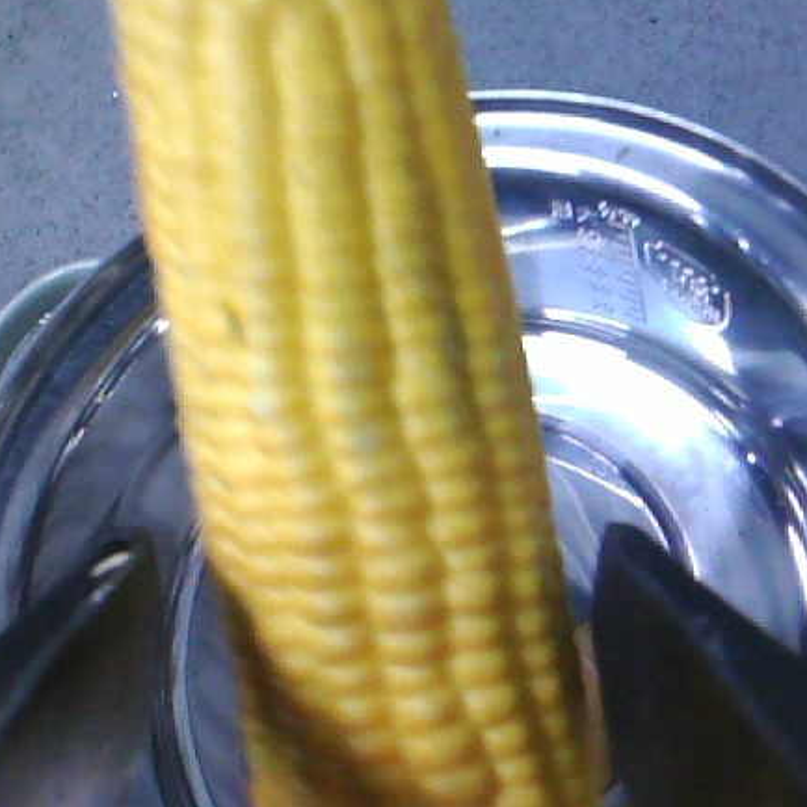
Distance of the yellow corn at pixel <322, 224> from the gripper fingertips? [centimetres] Answer: The gap from the gripper tips to the yellow corn at pixel <322, 224> is around 5.0 centimetres.
